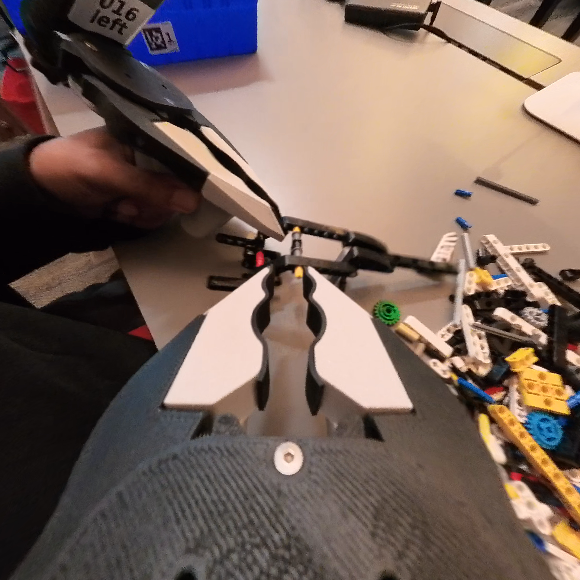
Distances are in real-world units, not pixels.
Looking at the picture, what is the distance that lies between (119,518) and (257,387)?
0.119ft

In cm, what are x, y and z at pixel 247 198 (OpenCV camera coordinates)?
(-2.8, -6.0, 16.0)

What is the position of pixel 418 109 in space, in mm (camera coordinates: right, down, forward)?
(170, -237, 320)

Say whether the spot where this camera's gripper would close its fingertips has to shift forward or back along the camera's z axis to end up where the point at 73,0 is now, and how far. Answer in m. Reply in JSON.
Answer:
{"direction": "back", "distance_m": 0.026}

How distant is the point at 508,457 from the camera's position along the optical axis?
153 millimetres

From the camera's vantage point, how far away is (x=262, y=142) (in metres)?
0.29

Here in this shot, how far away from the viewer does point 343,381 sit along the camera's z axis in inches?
2.74

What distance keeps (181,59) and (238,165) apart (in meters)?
0.31

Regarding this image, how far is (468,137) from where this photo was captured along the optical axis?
11.75 inches

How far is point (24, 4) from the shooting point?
0.13 m

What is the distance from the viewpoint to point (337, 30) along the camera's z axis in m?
0.41

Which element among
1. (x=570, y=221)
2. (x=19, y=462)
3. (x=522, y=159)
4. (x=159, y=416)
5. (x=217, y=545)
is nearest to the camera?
(x=217, y=545)

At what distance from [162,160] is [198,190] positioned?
23 millimetres

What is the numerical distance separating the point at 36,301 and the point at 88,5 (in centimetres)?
120.7

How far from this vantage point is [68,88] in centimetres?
32.2

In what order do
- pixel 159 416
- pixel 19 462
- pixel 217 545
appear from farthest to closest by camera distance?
pixel 19 462 → pixel 159 416 → pixel 217 545

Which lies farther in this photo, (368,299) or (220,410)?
(368,299)

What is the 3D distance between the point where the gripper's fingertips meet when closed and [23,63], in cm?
179.8

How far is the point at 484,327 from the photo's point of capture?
6.98 inches

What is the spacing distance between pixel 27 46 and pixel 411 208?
0.31 meters

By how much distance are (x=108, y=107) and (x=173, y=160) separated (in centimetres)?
3.7

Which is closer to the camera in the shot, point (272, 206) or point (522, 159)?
point (272, 206)

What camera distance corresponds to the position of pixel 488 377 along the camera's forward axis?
0.17 m

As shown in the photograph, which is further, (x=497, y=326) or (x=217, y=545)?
(x=497, y=326)

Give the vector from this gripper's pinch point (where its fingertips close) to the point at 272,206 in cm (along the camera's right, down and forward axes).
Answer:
(-1.4, -4.9, 3.3)

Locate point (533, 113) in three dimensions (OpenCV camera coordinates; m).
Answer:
(0.316, -0.228, 0.315)

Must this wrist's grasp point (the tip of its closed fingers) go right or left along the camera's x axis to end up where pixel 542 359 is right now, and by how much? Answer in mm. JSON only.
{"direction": "right", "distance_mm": 179}
